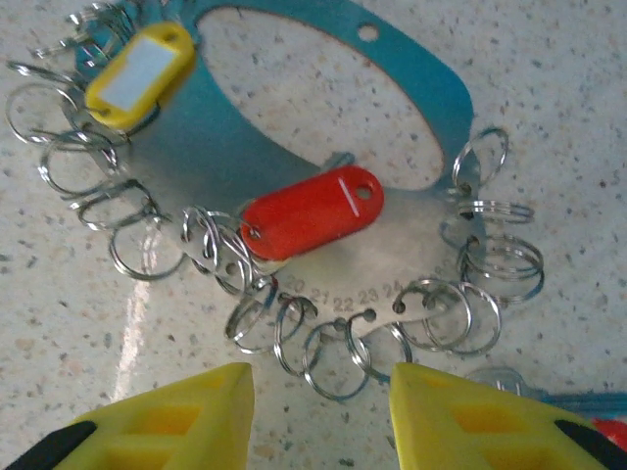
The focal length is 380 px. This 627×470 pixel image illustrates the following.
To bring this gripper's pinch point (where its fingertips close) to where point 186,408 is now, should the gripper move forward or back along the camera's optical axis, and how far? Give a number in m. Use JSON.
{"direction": "back", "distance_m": 0.022}

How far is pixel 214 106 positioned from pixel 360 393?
11.3 cm

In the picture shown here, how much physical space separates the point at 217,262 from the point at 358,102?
7.9 centimetres

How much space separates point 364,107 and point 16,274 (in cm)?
13.5

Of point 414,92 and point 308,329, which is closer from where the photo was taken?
point 308,329

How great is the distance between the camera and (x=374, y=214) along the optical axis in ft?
0.421

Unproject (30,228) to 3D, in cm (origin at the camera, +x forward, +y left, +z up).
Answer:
(13.1, 9.8, 0.4)

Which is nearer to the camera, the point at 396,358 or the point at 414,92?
the point at 396,358

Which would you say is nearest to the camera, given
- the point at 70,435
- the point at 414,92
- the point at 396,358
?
the point at 70,435

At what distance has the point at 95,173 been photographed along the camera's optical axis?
136mm

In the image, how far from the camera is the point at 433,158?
13.9cm

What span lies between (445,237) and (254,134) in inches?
3.04

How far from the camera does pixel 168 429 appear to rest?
0.073 metres

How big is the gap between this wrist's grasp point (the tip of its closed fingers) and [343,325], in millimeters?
31

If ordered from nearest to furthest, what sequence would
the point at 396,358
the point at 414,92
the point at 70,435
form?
the point at 70,435
the point at 396,358
the point at 414,92

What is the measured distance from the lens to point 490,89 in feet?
0.484

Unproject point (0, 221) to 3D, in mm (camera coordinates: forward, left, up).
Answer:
(131, 109, 6)

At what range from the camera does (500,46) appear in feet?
0.504

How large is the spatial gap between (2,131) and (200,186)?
7.9 centimetres

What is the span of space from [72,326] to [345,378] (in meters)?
0.088

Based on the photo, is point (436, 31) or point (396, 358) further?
point (436, 31)

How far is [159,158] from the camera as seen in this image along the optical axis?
0.138m

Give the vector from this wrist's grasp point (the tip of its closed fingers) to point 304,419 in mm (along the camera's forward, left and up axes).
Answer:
(22, 5, -20)

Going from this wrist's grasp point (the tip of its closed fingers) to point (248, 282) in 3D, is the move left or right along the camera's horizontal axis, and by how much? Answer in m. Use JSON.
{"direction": "left", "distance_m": 0.023}

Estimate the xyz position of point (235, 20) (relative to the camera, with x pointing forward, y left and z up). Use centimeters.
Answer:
(15.6, 3.3, 9.0)

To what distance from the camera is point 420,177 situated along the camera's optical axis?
13.7 cm

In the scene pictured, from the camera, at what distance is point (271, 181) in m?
0.135
